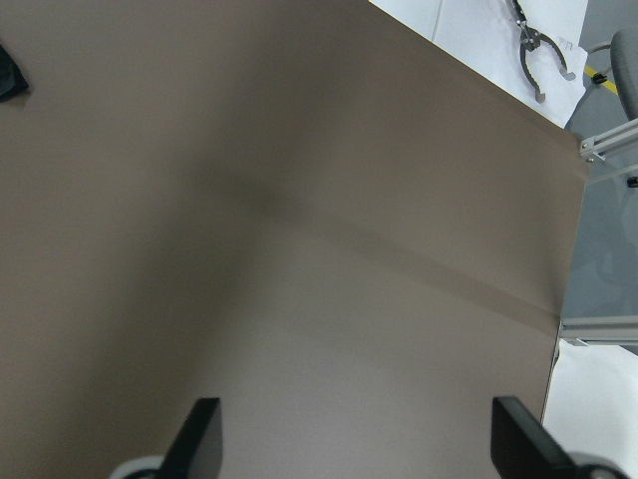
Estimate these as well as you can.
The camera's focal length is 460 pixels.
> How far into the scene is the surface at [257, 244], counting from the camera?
19.5 in
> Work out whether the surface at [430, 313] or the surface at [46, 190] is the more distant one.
The surface at [430, 313]
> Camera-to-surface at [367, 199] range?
21.9 in
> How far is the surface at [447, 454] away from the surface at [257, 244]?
12.7 in
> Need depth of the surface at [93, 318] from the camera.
16.8 in
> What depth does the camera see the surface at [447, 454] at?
20.7 in
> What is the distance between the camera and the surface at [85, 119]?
18.3 in
